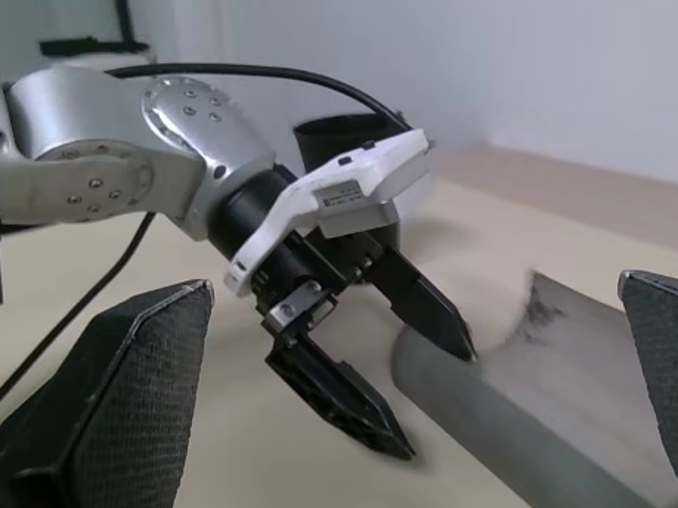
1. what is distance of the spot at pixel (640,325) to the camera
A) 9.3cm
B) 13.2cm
A) 9.3cm
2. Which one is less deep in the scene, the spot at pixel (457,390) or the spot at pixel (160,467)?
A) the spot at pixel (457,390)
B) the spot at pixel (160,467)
B) the spot at pixel (160,467)
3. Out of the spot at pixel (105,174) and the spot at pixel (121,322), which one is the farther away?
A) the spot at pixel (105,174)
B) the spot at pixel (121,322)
A) the spot at pixel (105,174)
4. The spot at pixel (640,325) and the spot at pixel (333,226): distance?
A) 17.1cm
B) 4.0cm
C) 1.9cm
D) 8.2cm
A) 17.1cm
